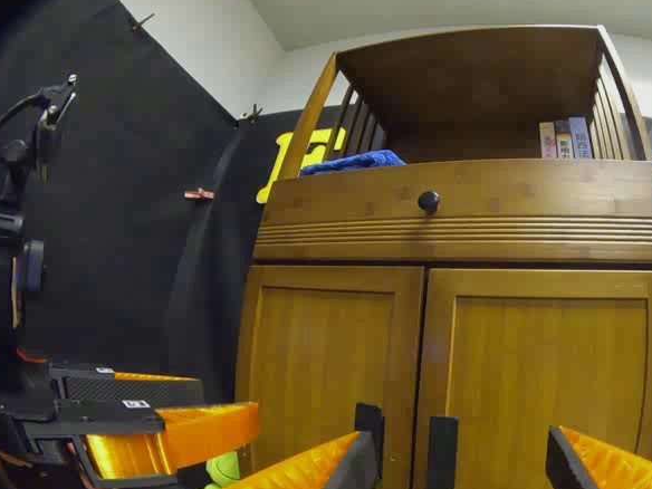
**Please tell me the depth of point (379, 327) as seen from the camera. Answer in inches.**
About 16.0 in.

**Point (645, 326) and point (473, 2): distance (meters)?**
Just about 2.129 m.

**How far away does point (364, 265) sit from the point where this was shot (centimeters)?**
Looks like 45.2 cm.

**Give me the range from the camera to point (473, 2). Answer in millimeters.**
About 1486 mm.

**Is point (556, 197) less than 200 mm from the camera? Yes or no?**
No

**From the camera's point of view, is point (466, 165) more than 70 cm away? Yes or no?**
No

